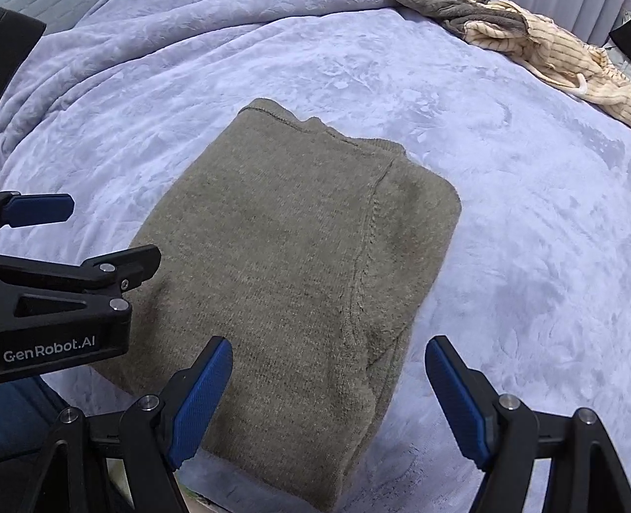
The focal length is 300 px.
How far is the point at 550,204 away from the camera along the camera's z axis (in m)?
0.256

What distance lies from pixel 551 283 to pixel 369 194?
0.609 ft

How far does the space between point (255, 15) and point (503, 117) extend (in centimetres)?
49.4

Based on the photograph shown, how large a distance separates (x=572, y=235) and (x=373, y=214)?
9.29 inches

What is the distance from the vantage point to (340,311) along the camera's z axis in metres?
0.167

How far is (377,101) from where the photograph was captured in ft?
1.091

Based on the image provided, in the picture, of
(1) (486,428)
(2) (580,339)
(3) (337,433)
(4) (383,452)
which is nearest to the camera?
(1) (486,428)

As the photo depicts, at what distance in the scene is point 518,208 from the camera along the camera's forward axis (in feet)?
0.823

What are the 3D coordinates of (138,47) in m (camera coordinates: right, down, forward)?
(-0.340, -0.396, 0.399)

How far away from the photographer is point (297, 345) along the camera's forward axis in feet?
0.527

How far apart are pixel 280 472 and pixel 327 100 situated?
1.197 feet

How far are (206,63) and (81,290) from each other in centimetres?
43.9

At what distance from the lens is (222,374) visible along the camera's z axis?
10.4cm

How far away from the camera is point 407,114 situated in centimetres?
32.0

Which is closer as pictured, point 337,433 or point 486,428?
point 486,428

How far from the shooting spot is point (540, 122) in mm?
322

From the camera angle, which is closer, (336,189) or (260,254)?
(260,254)

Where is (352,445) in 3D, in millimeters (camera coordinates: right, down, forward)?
(17, 93, 128)

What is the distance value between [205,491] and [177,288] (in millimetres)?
143

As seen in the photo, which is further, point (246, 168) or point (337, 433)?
point (246, 168)

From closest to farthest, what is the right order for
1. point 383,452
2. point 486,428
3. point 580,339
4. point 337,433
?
1. point 486,428
2. point 337,433
3. point 383,452
4. point 580,339

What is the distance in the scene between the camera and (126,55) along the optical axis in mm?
396

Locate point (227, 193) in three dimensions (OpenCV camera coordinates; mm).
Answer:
(-64, -45, 210)
